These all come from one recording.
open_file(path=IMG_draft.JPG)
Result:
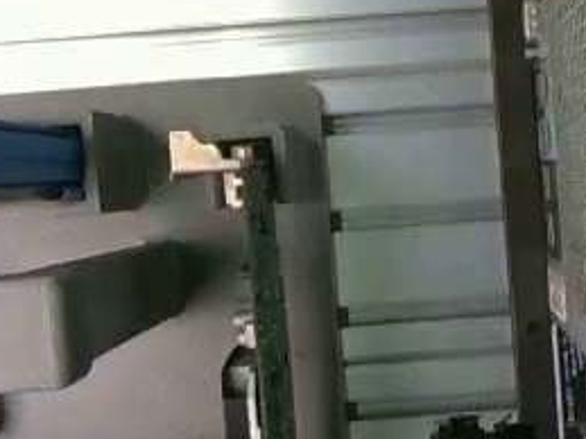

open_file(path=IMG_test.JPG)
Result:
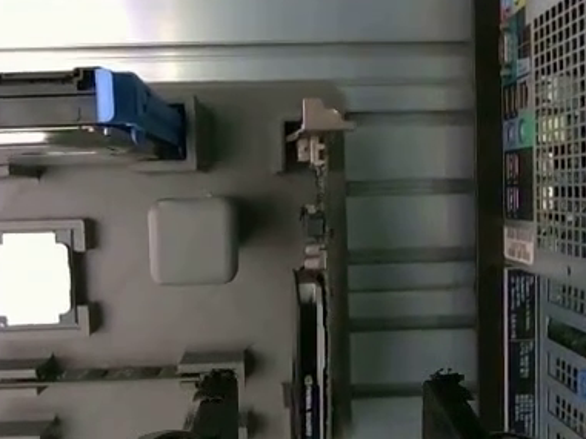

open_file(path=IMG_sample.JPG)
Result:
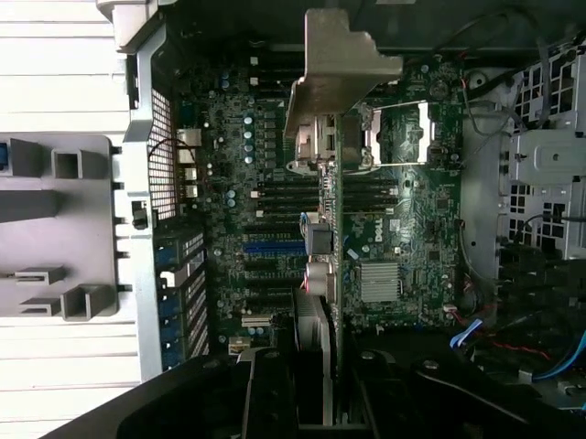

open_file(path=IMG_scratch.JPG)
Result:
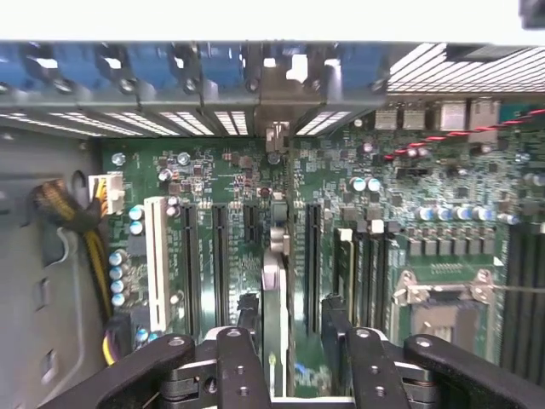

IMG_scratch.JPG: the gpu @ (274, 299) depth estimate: 6.2 in
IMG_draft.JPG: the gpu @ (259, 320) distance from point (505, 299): 4.7 in
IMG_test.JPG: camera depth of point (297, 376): 10.8 in
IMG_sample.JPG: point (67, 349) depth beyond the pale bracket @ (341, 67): 13.2 in
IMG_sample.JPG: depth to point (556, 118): 13.4 in
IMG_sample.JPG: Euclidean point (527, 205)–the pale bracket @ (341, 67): 15.0 in
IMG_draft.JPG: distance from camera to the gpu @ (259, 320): 11.6 in
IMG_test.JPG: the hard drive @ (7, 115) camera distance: 7.5 in
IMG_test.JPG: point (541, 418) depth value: 13.2 in
